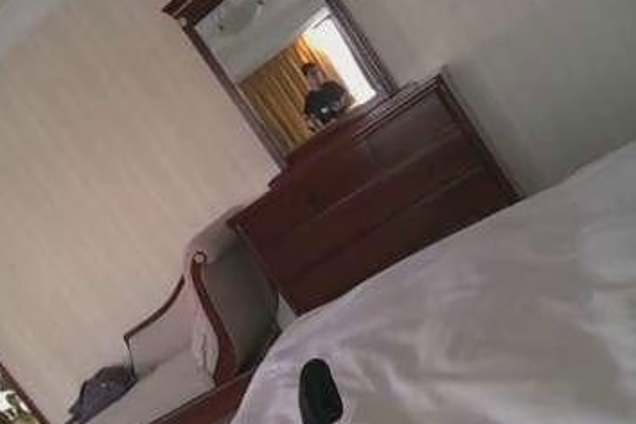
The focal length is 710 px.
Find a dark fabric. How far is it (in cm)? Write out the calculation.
Pixel: (108, 385)
Edge pixels: (70, 412), (128, 370)
Span in the image = √((128 − 70)² + (412 − 370)²) = 72 px
True span ≈ 41.7 cm
Depth = focal length × true span / span in the image = 710 × 41.7 / 72 = 411.2 cm
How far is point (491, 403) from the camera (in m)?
0.821
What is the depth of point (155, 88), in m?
3.628
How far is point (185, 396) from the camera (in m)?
3.286
